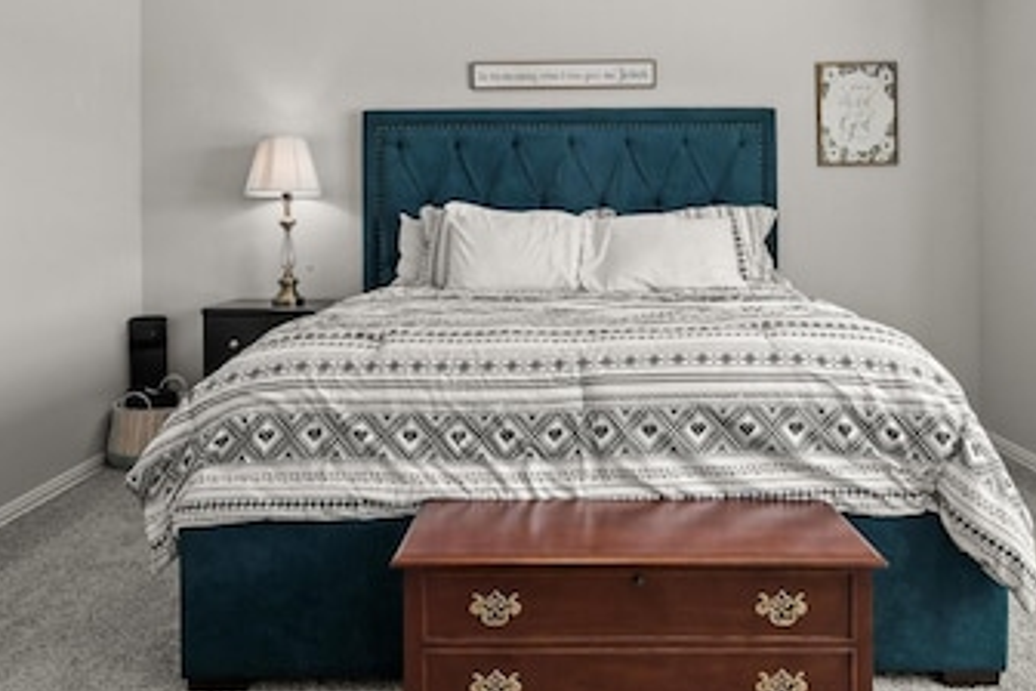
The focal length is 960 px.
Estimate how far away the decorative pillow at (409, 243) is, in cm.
412.5
